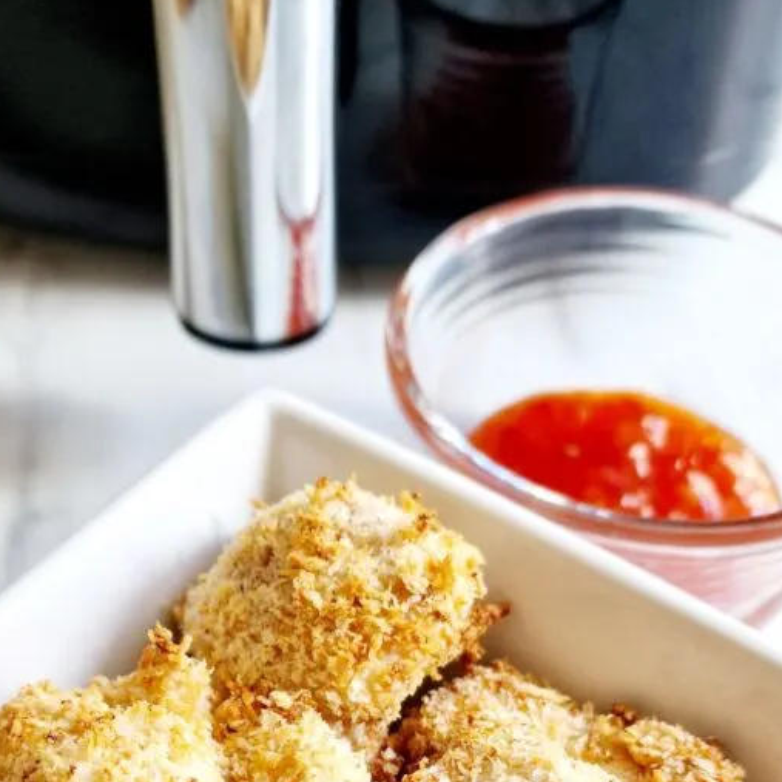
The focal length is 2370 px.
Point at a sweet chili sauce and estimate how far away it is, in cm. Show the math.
Pixel: (631, 455)
Opposite edges: (478, 423), (776, 489)
Size in pixels = √((776 − 478)² + (489 − 423)²) = 305 px
Actual size ≈ 4.7 cm
Distance = focal length × actual size ÷ size in pixels = 2370 × 4.7 ÷ 305 = 36.5 cm
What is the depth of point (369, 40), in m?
0.36
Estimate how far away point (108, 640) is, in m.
0.31
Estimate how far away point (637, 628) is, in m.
0.30
